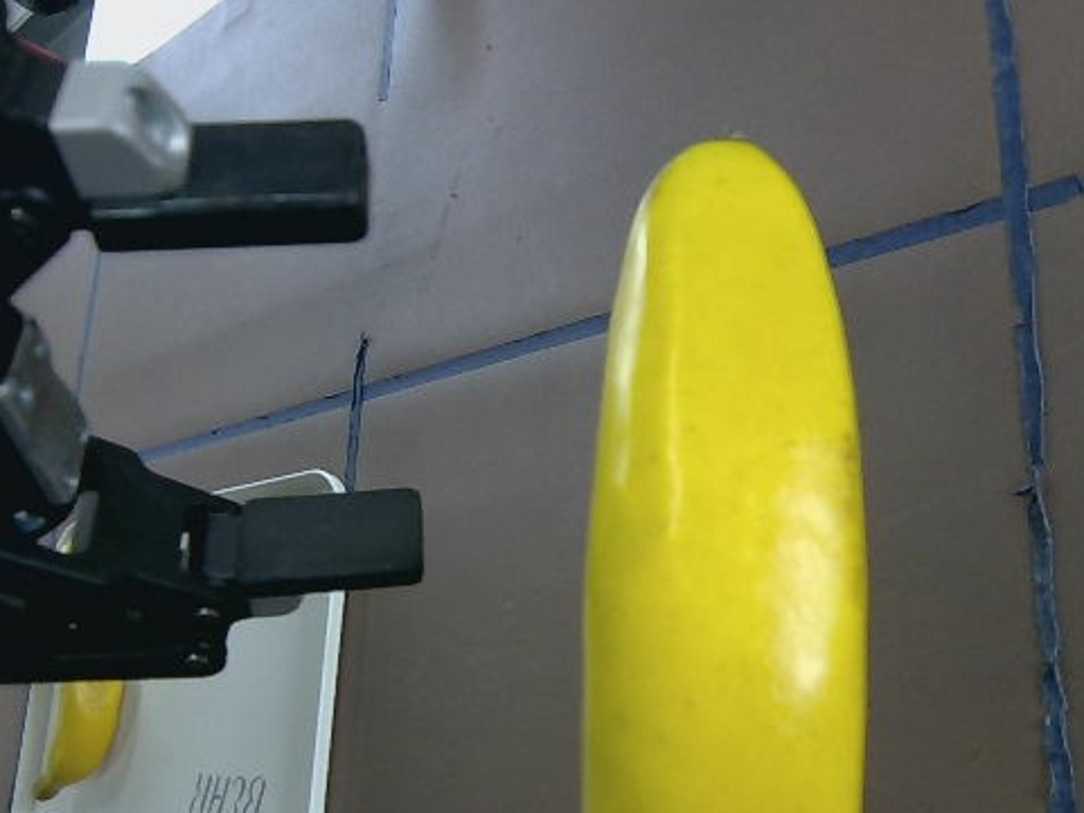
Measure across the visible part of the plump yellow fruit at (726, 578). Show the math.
Real size: about 3.3 cm
Endpoints: (586, 576), (864, 580)
Apparent size = sqrt((864 - 586)^2 + (580 - 576)^2) = 278 px
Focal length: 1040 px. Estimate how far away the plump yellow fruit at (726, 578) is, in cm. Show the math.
Depth = focal length * real size / apparent size = 1040 * 3.3 / 278 = 12.3 cm
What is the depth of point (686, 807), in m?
0.114
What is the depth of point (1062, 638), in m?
0.351
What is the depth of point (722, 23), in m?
0.510
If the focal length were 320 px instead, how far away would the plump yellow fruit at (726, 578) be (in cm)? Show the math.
Depth = focal length * real size / apparent size = 320 * 3.3 / 278 = 3.8 cm
